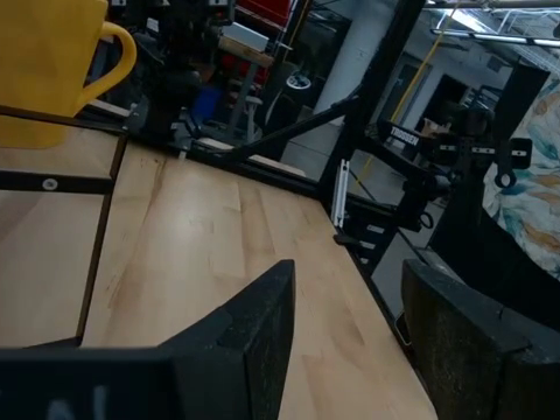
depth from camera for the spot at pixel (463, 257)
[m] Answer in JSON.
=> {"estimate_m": 2.89}
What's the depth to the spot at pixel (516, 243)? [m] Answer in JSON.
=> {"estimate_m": 2.46}
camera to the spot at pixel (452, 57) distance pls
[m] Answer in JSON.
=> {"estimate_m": 4.30}
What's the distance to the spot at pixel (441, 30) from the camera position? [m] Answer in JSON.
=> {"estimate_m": 4.27}
